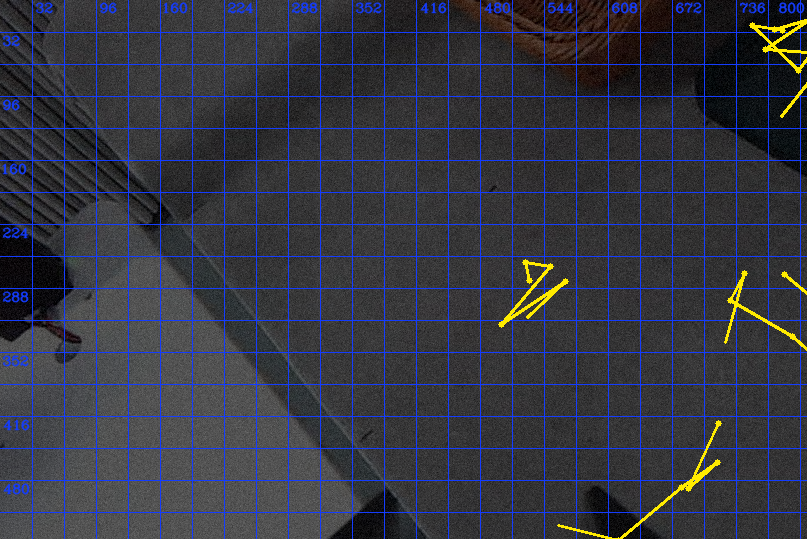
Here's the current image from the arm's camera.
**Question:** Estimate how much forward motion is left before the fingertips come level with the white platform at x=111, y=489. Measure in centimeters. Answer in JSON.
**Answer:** {"estimate_cm": 26.8}

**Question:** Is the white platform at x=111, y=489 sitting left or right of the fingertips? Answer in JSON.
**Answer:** {"estimate": "left"}

